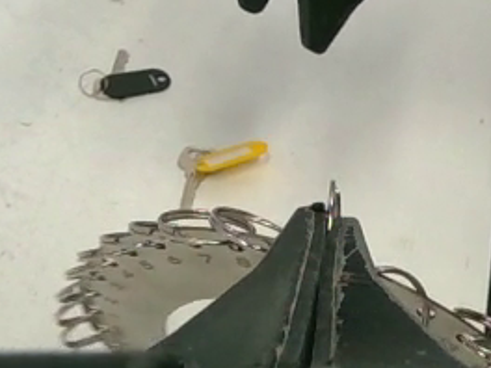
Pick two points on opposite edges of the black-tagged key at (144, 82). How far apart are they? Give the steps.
Physical size ≈ 4.7 cm
Opposite edges: (101, 88), (169, 79)
Size in the image = √((169 − 101)² + (88 − 79)²) = 69 px
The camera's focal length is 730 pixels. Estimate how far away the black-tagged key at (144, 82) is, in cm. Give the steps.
Depth = focal length × physical size ÷ size in the image = 730 × 4.7 ÷ 69 = 49.7 cm
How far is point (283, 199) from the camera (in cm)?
46.9
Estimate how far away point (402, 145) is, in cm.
52.6
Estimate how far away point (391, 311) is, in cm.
9.3
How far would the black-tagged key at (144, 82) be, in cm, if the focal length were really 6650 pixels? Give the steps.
Depth = focal length × physical size ÷ size in the image = 6650 × 4.7 ÷ 69 = 453.0 cm
